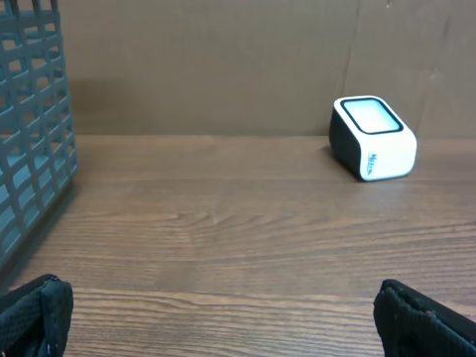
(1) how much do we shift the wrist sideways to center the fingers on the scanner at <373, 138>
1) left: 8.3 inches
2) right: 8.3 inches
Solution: 2
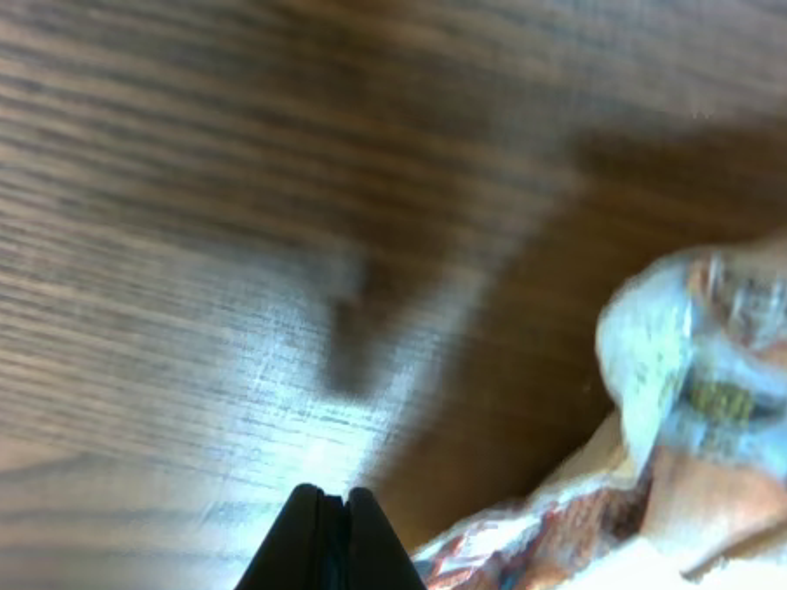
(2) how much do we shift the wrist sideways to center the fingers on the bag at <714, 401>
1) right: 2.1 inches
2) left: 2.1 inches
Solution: 1
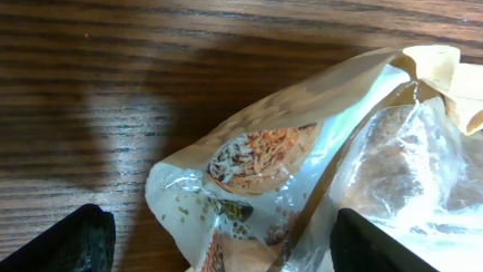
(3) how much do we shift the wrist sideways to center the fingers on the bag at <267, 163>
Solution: Right: 0.5 inches
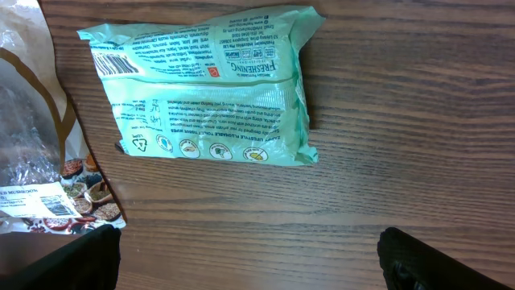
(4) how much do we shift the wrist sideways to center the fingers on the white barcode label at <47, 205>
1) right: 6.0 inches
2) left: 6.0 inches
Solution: 2
